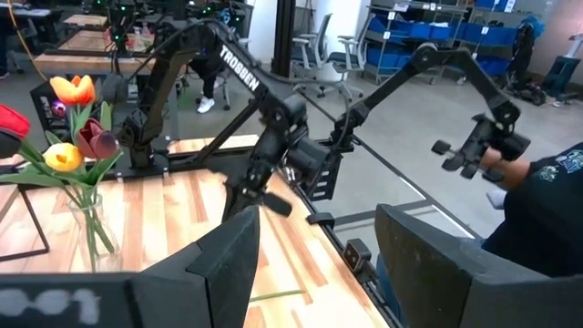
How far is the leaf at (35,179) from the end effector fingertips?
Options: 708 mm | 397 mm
397 mm

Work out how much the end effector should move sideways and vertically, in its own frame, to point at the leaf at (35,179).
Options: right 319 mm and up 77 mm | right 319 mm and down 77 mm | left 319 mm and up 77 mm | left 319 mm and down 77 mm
left 319 mm and down 77 mm

